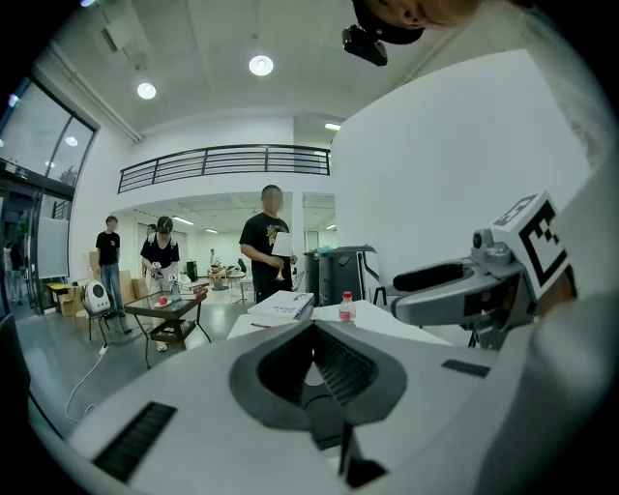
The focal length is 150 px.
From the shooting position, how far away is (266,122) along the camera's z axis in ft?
10.403

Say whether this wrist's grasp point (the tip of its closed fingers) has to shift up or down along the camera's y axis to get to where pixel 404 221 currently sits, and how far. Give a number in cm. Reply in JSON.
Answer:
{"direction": "up", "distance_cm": 31.7}

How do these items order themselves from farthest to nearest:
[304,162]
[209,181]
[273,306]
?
[304,162] > [209,181] > [273,306]

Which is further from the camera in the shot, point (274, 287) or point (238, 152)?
point (238, 152)

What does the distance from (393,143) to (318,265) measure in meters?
2.002

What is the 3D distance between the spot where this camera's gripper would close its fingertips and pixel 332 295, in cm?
157.1

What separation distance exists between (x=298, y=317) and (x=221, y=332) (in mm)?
2103

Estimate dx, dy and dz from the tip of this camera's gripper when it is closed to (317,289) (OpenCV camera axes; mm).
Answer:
(189, 647, 2145)

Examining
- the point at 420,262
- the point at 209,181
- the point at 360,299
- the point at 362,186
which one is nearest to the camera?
the point at 420,262

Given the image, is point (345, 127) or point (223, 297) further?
point (223, 297)

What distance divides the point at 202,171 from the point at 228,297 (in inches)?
132.69

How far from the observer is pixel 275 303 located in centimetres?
60.9

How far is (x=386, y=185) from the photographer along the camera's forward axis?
1.629 meters

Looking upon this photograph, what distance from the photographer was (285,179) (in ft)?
9.887

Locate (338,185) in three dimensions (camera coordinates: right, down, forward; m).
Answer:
(0.723, -1.308, 2.945)

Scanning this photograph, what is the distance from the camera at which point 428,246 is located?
1.129m

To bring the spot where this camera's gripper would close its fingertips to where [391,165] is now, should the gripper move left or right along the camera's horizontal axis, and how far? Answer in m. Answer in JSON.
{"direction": "right", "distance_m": 1.046}

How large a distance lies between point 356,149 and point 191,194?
3.436m

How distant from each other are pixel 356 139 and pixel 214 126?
372.1 centimetres

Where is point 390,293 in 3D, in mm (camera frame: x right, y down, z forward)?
(923, 520, 1407)

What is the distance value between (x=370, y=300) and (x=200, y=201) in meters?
4.090

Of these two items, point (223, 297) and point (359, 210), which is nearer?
point (359, 210)

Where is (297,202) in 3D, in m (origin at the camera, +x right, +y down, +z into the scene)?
(-0.172, -0.937, 3.057)

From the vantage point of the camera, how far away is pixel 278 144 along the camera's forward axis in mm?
3139

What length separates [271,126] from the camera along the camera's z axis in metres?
3.186

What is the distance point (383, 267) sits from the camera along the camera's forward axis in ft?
5.695

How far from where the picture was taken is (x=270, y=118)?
3.200m
